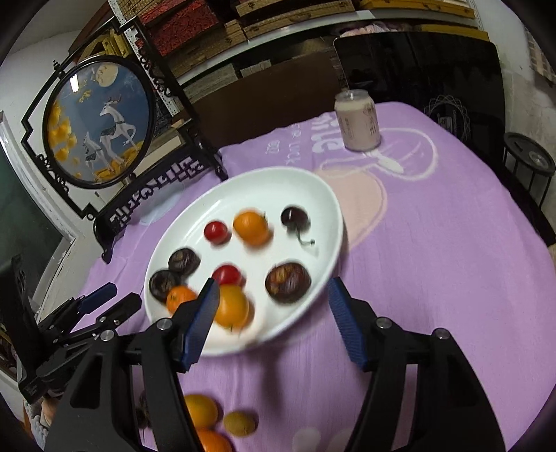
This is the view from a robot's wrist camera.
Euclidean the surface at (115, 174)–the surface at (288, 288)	18 in
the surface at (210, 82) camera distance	35 in
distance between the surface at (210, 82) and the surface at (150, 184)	32 in
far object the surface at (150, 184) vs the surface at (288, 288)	The surface at (150, 184)
